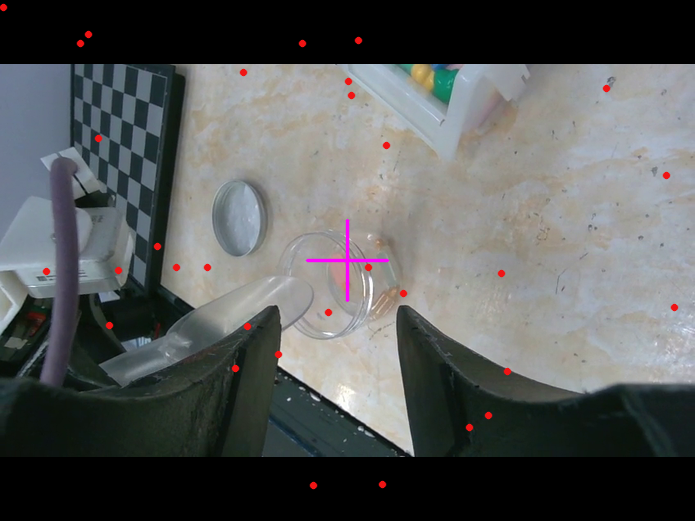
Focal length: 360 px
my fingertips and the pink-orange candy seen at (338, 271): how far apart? 0.179 meters.
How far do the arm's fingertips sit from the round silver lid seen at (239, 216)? 0.290 meters.
